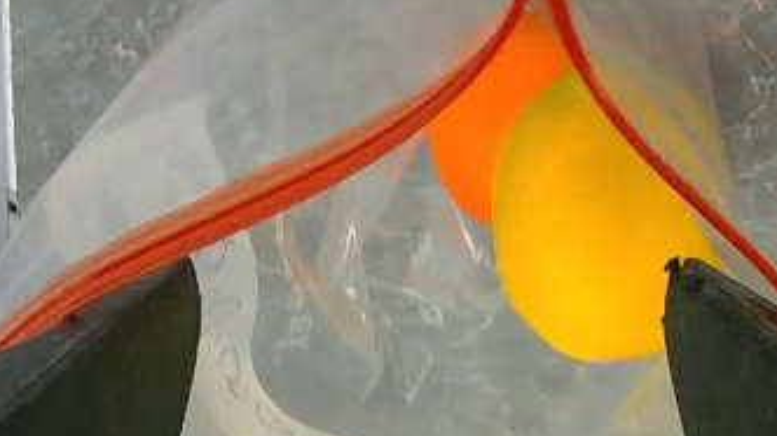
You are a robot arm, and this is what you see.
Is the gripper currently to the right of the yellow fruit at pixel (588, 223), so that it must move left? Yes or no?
No.
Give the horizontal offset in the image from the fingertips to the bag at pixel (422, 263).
0.5 cm left.
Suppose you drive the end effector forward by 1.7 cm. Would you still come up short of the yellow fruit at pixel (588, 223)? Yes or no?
Yes.
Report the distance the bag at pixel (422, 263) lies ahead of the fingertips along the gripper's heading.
Approx. 14.4 cm.
